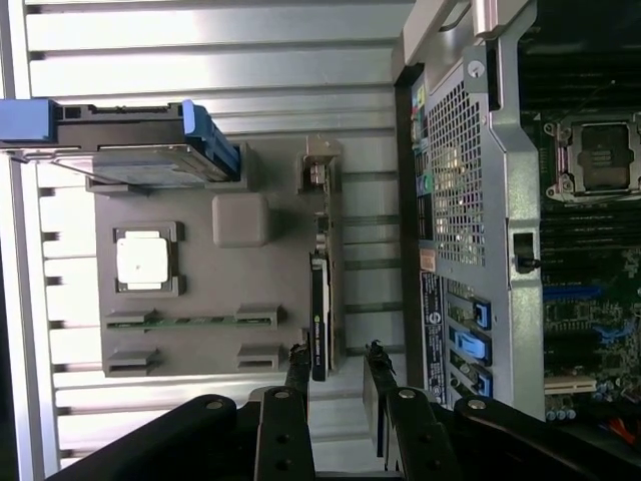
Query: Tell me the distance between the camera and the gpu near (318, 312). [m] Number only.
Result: 0.278
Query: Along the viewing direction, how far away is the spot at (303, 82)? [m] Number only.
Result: 0.353
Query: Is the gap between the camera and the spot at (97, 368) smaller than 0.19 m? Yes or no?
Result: no
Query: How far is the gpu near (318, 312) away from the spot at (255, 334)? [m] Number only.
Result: 0.100
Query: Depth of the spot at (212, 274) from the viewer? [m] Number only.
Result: 0.351
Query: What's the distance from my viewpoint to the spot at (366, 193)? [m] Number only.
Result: 0.358
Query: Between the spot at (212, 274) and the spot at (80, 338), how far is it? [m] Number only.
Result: 0.137
